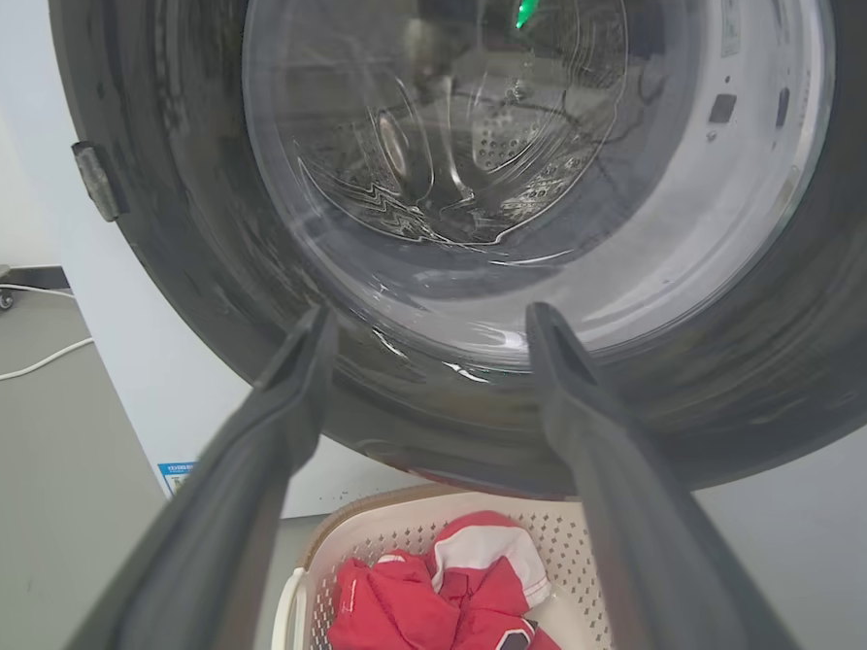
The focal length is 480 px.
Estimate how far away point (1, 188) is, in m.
0.821
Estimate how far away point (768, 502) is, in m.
0.618
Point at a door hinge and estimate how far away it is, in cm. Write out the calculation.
Location: (95, 179)
Edge pixels: (82, 143), (115, 219)
Apparent span = √((115 - 82)² + (219 - 143)²) = 83 px
Actual span ≈ 4.7 cm
Distance from the camera = focal length · actual span / apparent span = 480 · 4.7 / 83 = 27.2 cm
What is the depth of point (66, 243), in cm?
32.7
